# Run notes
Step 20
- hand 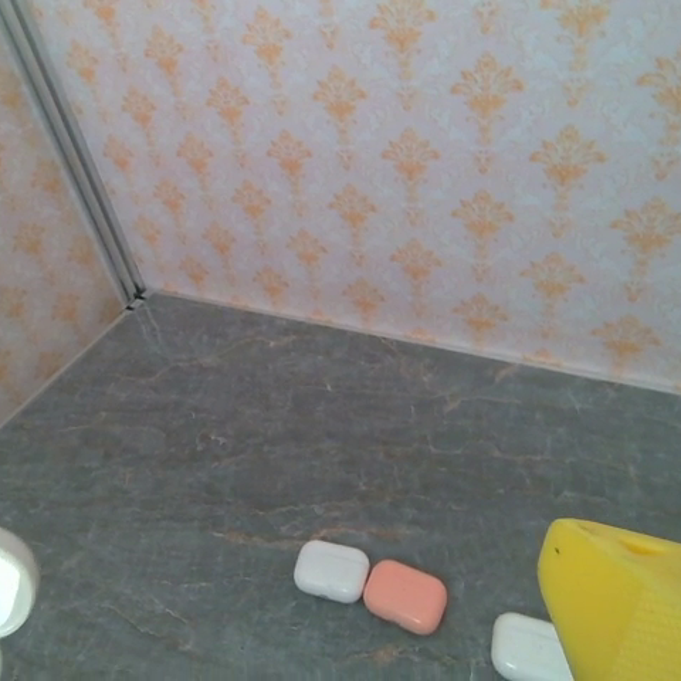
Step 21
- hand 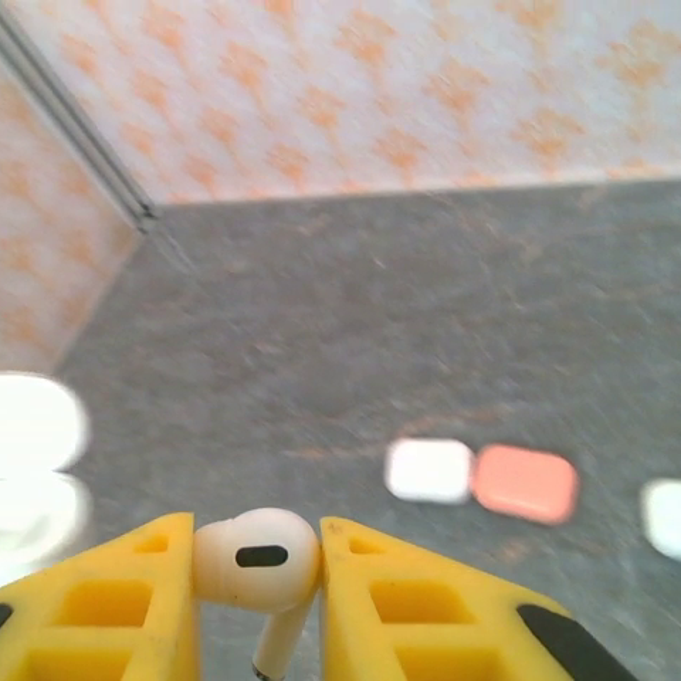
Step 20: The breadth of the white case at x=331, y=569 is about 6 cm.
